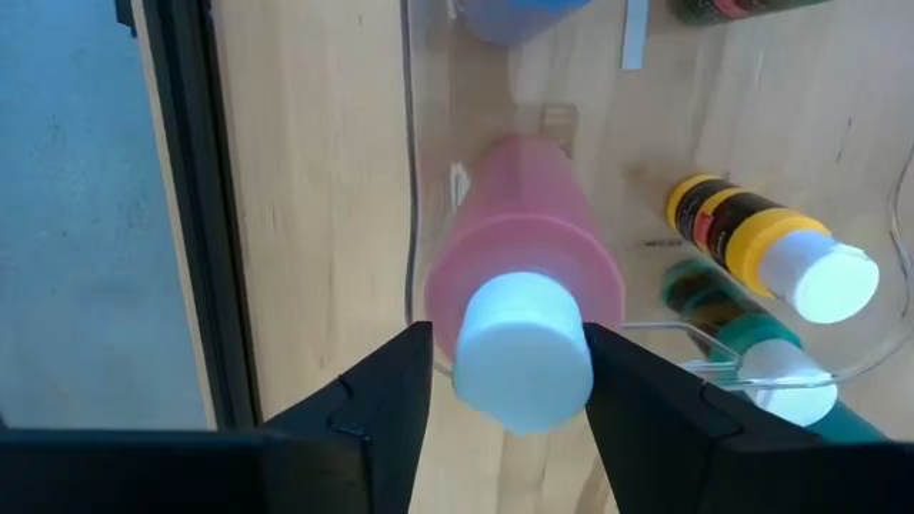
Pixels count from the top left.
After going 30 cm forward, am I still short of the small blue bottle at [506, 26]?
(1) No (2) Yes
1
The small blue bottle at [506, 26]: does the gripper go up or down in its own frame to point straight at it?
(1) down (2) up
2
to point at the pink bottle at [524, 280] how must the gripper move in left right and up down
Right by 0.4 cm, then up by 1.7 cm.
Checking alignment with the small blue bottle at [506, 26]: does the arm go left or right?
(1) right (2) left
1
